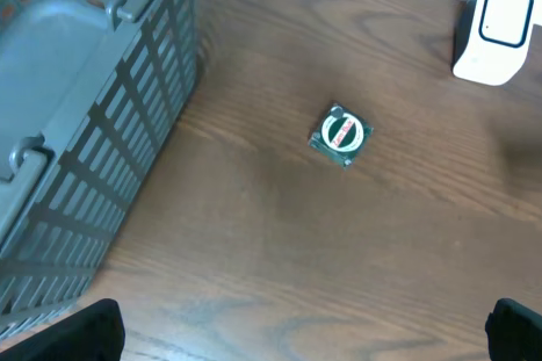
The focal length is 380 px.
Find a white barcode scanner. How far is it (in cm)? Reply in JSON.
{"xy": [497, 20], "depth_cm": 51.4}
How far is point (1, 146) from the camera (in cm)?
43.4
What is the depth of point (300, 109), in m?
0.521
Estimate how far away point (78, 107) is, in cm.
21.2
